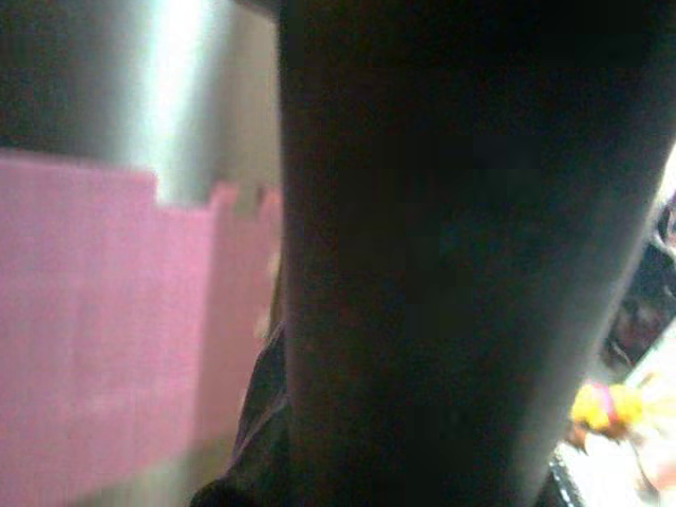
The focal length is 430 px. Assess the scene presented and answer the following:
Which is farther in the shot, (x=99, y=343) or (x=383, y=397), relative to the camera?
(x=99, y=343)

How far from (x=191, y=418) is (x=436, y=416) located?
0.610 meters

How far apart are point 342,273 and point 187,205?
1.580 ft

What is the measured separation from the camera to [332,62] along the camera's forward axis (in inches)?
2.21

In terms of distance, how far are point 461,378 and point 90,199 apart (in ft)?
1.485

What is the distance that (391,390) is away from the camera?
63 mm

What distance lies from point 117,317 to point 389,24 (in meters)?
0.501

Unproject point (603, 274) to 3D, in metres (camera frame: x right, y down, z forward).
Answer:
(0.037, 0.004, 0.060)

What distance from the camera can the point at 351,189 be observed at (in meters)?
0.058

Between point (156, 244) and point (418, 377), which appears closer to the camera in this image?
point (418, 377)

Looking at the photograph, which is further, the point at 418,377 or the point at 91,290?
the point at 91,290

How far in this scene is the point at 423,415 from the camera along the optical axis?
0.063 metres

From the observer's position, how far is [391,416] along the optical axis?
6.4 centimetres

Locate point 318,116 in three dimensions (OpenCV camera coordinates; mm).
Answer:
(-3, -18, 58)

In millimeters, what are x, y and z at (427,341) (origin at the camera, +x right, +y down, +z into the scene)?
(13, 13, 60)

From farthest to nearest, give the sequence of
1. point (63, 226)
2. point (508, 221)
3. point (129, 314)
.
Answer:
1. point (129, 314)
2. point (63, 226)
3. point (508, 221)

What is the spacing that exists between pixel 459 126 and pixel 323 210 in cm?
2.1

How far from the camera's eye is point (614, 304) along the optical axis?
65mm

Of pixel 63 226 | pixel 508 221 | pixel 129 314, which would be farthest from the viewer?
pixel 129 314

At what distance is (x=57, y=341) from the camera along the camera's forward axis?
0.434 metres

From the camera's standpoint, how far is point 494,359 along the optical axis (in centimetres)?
6.1

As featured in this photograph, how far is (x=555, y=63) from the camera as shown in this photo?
52mm

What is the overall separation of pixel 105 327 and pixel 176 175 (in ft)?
0.606
